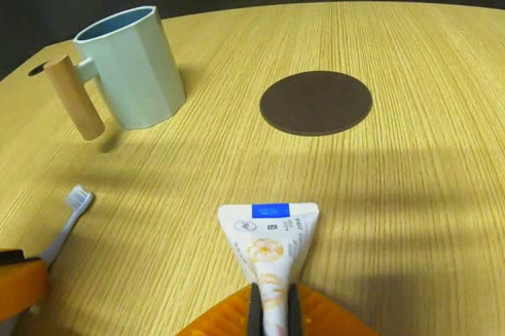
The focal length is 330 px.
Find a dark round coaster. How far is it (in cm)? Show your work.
Position in the image: (319, 100)
Endpoints: (260, 103), (371, 103)
Apparent size = 371 - 260 = 111 px
Physical size ≈ 9.0 cm
Distance from the camera = focal length * physical size / apparent size = 330 * 9.0 / 111 = 26.8 cm
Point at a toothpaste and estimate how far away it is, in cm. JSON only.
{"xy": [268, 228], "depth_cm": 15.5}
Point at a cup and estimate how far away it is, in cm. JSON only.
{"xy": [122, 43], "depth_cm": 21.6}
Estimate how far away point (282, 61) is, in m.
0.324
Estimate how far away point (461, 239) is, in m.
0.150
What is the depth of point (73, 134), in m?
0.292
